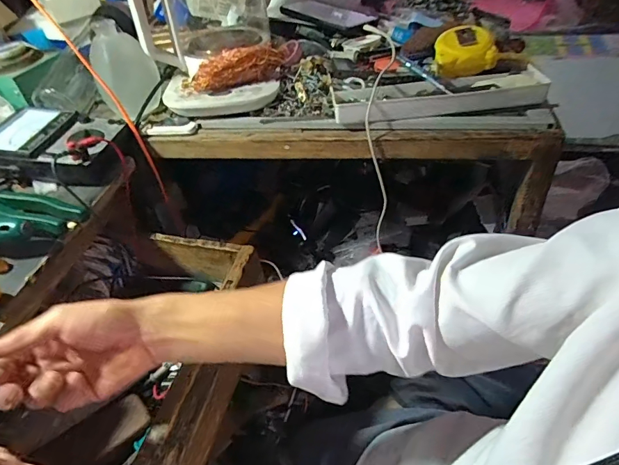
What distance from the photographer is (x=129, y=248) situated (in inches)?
24.18

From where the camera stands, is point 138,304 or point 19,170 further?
point 19,170

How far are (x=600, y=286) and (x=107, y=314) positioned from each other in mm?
373

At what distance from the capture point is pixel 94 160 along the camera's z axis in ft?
1.765

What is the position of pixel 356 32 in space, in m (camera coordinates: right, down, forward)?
(0.073, -0.311, 0.657)

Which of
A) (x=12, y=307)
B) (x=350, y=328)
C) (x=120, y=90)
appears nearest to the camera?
(x=350, y=328)

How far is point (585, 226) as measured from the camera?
11.30 inches

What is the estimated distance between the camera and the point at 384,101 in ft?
1.766

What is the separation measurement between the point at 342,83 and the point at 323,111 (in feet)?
0.156

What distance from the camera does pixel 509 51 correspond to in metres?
0.566

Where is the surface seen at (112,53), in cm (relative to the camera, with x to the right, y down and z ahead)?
(-26.7, -24.1, 57.1)

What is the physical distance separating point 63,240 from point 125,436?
23.1 cm

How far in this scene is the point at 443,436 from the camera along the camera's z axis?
0.513 m

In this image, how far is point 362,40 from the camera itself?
640mm

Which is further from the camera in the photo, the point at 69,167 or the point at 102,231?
the point at 102,231

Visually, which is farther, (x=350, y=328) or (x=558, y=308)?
(x=350, y=328)

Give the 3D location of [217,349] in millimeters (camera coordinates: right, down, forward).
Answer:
(-84, 107, 386)

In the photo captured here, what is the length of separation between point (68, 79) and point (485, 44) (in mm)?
629

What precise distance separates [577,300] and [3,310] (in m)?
0.499

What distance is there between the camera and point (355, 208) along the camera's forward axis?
0.895 metres

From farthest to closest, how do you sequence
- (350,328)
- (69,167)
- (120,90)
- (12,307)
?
(120,90) → (69,167) → (12,307) → (350,328)

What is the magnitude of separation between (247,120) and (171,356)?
1.126ft

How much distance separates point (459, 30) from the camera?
0.565m
